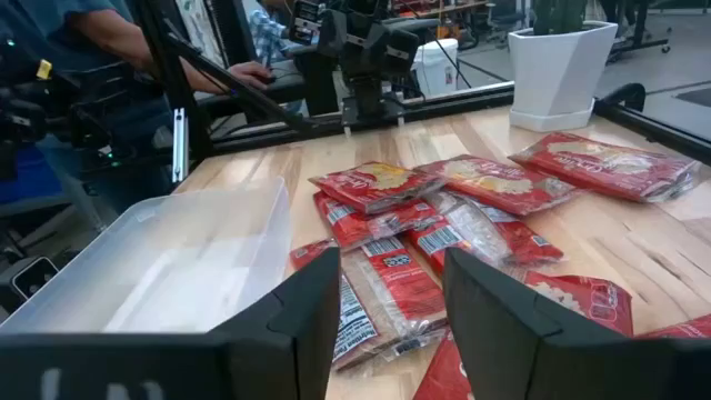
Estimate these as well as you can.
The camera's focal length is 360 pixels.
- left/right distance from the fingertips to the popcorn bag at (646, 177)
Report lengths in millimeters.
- 295 millimeters right to line up with the popcorn bag at (646, 177).
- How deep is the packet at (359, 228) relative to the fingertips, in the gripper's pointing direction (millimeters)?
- Roughly 240 millimeters ahead of the tips.
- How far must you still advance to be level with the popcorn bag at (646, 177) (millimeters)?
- 270 millimeters more.
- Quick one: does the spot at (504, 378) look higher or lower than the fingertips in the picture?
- In the picture, the spot at (504, 378) appears lower than the fingertips.
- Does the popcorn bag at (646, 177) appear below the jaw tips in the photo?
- No.
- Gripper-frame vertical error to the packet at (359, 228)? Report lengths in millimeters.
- The up/down move of the end effector in its own frame that lines it up with the packet at (359, 228) is 99 millimeters down.
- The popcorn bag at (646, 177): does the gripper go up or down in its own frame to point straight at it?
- In the gripper's own frame, the vertical direction toward the popcorn bag at (646, 177) is down.
